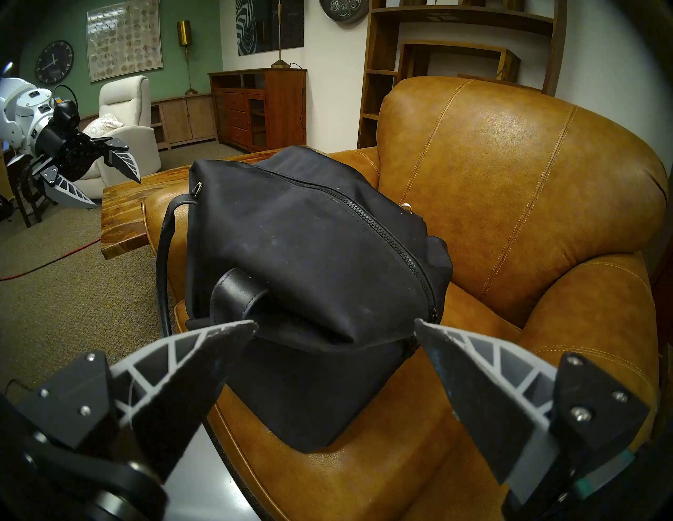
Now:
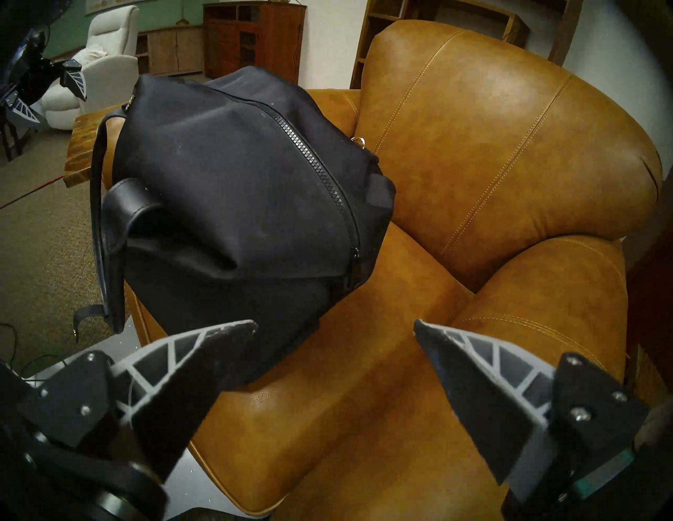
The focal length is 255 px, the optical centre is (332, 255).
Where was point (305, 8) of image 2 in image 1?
[306, 71]
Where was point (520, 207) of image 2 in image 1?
[548, 239]
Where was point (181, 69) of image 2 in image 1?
[195, 137]
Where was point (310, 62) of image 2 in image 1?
[316, 121]
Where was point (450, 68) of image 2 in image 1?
[462, 120]
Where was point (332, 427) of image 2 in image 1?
[413, 477]
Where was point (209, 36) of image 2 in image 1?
[219, 105]
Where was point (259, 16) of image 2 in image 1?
[265, 83]
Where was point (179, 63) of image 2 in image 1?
[193, 132]
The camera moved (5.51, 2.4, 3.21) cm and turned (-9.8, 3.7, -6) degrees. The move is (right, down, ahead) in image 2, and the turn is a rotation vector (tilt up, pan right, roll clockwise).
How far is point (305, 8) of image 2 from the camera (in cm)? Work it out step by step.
Same point in image 1: (306, 71)
Lens distortion: too large to triangulate
Depth ≈ 195.0 cm
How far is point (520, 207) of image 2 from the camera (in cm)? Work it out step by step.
Same point in image 1: (548, 239)
Lens distortion: too large to triangulate
Depth ≈ 45.1 cm
